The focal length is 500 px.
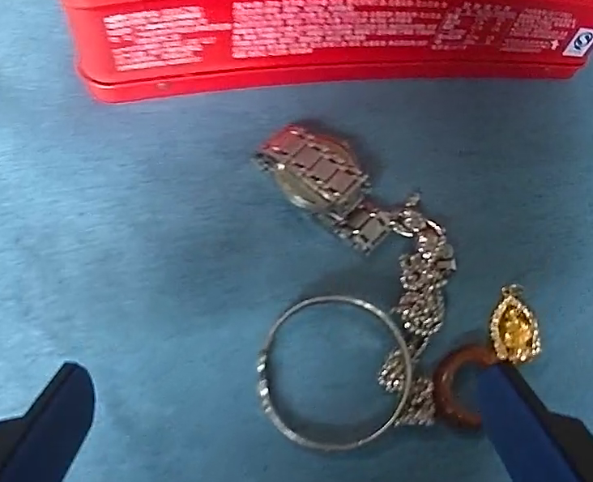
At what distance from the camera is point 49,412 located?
0.283ft

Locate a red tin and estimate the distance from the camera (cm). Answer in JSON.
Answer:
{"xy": [336, 36], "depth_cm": 17.4}

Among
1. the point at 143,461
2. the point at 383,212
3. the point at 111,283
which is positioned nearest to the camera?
the point at 143,461

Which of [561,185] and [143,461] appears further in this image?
[561,185]

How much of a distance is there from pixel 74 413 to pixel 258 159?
11.1 centimetres

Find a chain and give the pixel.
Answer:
(421,287)

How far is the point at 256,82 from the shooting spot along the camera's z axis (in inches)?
7.52

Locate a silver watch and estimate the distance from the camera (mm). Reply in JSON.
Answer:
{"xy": [316, 181], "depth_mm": 167}

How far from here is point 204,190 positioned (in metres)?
0.173

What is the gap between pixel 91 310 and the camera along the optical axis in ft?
0.494

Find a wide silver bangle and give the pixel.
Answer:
(328, 432)

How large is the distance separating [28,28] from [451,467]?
251 mm

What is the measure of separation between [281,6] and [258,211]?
71 mm

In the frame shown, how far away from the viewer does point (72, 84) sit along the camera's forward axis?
0.184 m

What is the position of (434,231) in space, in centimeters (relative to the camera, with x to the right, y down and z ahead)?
(5.0, -0.3, 17.5)

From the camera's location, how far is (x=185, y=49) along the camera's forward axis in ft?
0.542

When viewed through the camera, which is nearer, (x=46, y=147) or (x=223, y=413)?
(x=223, y=413)

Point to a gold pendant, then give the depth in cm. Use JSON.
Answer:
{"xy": [514, 331], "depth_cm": 16.4}

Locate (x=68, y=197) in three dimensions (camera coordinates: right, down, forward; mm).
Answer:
(-82, -16, 165)

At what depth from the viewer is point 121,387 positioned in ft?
0.468

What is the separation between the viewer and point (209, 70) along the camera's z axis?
0.585ft

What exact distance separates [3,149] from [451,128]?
18.2 centimetres
